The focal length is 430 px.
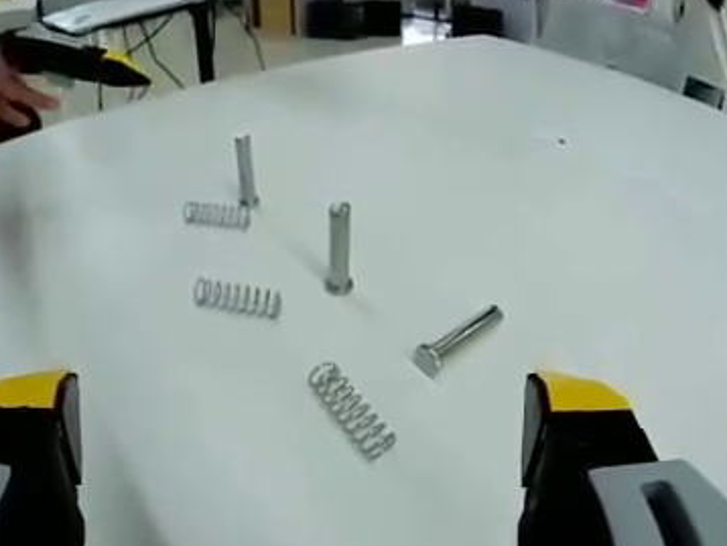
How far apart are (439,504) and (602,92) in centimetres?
82.0

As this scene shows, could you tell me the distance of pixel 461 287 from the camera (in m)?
0.273

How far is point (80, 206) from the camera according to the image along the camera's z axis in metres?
0.321

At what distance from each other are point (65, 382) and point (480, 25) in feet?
16.503

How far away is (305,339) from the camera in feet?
0.766

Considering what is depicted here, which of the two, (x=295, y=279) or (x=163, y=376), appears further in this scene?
(x=295, y=279)

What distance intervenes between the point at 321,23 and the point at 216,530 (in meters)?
5.308

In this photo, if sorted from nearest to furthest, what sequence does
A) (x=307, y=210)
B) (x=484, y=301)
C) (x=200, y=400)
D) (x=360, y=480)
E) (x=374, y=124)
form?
1. (x=360, y=480)
2. (x=200, y=400)
3. (x=484, y=301)
4. (x=307, y=210)
5. (x=374, y=124)

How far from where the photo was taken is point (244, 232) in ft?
1.009

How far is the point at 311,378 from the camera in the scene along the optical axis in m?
0.214

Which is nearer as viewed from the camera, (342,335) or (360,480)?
(360,480)

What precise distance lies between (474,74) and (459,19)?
436.5 cm

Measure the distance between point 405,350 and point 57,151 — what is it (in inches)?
18.37

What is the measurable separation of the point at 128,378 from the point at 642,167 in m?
0.552

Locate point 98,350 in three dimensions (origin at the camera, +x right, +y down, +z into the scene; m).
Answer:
(-0.146, 0.050, 0.209)

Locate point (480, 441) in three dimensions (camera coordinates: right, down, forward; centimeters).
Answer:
(5.7, 8.1, 18.9)

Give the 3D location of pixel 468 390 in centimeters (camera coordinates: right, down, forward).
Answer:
(5.5, 6.1, 21.2)

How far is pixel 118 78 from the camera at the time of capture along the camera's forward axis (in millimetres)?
245

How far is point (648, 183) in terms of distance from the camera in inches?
15.89

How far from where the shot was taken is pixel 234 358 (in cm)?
21.9

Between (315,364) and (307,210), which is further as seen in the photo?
(307,210)

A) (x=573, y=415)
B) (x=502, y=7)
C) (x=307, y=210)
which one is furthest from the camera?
(x=502, y=7)

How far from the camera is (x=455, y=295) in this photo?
10.53 inches
